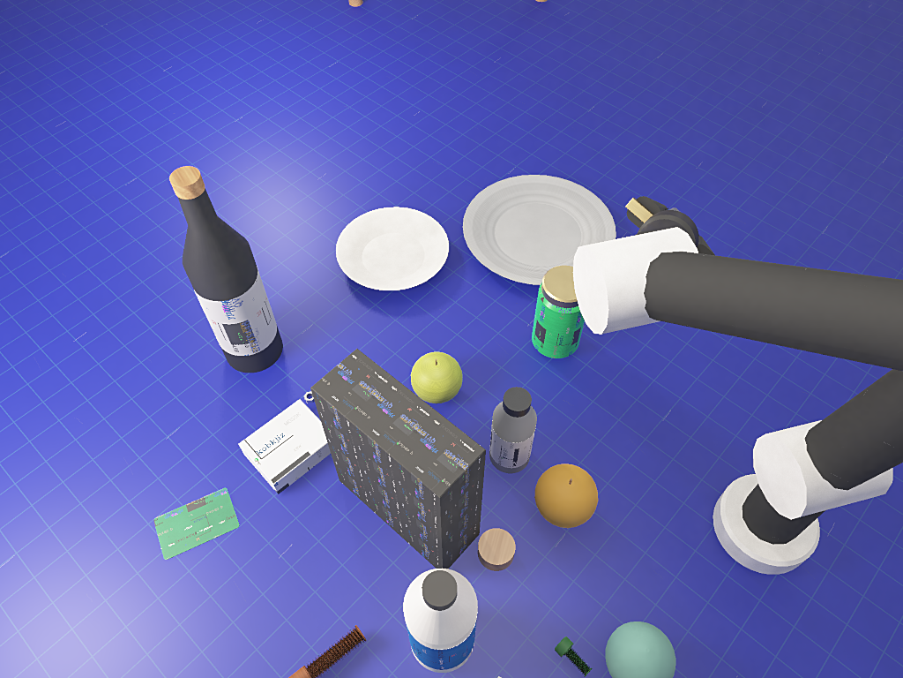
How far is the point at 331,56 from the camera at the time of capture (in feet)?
4.40

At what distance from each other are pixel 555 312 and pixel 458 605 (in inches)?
14.84

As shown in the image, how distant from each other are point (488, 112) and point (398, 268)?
391 millimetres

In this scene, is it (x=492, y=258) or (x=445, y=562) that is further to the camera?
(x=492, y=258)

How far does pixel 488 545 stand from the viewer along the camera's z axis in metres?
0.77

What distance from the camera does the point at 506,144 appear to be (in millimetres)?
1193

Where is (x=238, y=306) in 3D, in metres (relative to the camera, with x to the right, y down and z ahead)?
(-0.246, -0.037, 0.822)

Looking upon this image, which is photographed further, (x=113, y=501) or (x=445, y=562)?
(x=113, y=501)

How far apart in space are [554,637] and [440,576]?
0.21m

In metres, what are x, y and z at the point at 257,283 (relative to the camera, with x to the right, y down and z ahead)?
(-0.227, -0.065, 0.832)

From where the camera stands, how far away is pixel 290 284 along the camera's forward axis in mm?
1016

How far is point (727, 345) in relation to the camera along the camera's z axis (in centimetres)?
95.1

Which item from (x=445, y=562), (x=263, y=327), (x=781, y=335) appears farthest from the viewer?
(x=263, y=327)

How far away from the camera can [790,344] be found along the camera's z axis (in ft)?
1.74

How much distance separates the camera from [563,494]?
29.99 inches

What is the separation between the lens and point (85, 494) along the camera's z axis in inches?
32.70

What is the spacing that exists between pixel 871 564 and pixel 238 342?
2.520 ft

